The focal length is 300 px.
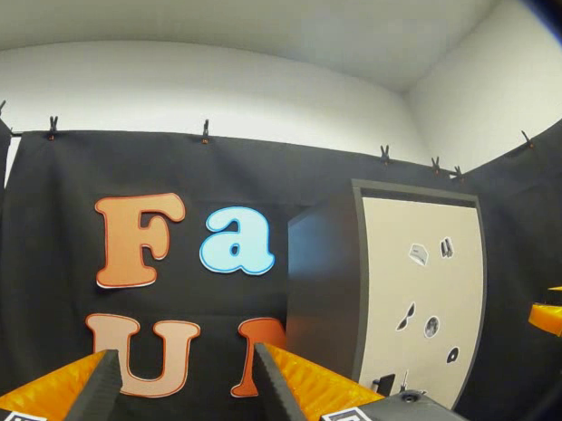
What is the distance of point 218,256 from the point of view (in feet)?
2.71

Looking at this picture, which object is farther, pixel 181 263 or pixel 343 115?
pixel 343 115

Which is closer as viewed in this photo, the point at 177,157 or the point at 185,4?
the point at 177,157

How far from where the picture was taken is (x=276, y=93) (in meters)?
1.65

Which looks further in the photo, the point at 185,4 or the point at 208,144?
the point at 185,4

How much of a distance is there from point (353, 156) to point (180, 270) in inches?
33.45

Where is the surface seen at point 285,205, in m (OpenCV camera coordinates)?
(0.015, -0.020, 0.969)

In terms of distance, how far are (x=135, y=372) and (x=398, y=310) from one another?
0.70m

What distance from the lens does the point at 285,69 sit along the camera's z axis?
1770 millimetres

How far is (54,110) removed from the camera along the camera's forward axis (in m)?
1.07

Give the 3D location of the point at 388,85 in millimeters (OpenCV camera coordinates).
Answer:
(1046, -1203, 2231)

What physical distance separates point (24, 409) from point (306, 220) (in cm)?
62.6

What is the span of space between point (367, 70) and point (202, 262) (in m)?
2.16

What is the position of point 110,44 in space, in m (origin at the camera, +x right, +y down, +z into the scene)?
(-0.955, -1.230, 1.310)

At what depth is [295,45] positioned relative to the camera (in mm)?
1791

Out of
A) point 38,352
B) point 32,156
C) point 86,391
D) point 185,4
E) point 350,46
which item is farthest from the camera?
point 350,46

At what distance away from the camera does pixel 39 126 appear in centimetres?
80.0

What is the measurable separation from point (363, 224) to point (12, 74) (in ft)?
6.54

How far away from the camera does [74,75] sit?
1160 millimetres

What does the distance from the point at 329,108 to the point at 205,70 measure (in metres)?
0.83

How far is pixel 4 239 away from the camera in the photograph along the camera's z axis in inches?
22.06

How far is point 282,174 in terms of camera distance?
1023mm

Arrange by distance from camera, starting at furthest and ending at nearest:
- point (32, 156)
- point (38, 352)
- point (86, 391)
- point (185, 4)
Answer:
point (185, 4), point (32, 156), point (38, 352), point (86, 391)
